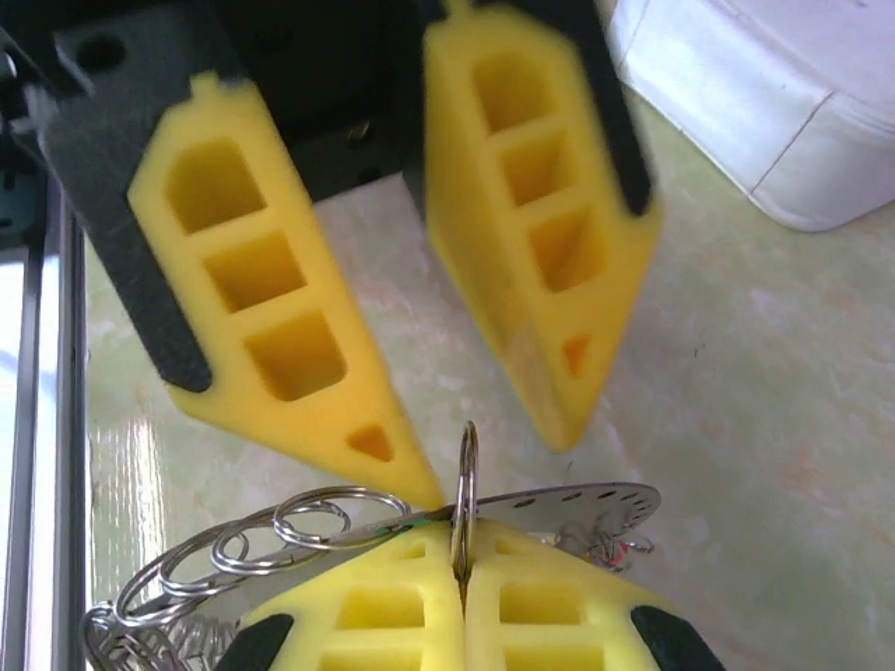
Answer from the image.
Operator: In this picture, the white rounded fabric case at x=778, y=84 is left of the gripper or right?
Robot: Right.
Operator: How far should the fingers shift up or down, in the wrist frame, to be in line with the white rounded fabric case at x=778, y=84? Use inches. No need to be exact. Say it as you would aloud.
Robot: Up: three inches.
Operator: How far to go forward till I'm level with the white rounded fabric case at x=778, y=84? Use inches. No need to be exact. Say it as you would aloud.
Robot: Twelve inches.
